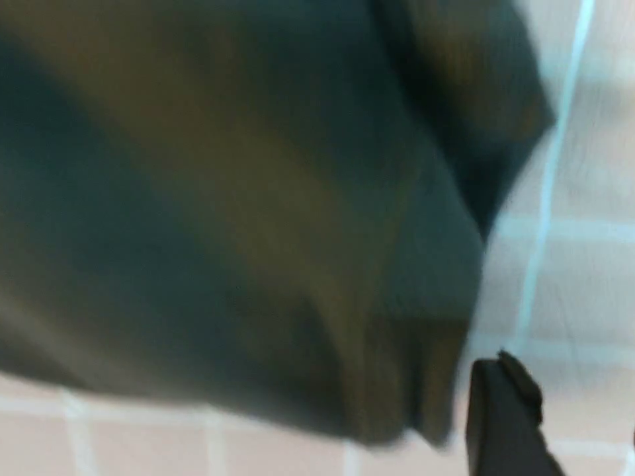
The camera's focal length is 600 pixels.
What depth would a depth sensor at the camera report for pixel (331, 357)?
19.0 centimeters
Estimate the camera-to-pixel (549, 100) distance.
15.4 centimeters
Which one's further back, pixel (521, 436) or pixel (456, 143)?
Pixel (456, 143)
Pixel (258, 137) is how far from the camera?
16.2 centimeters
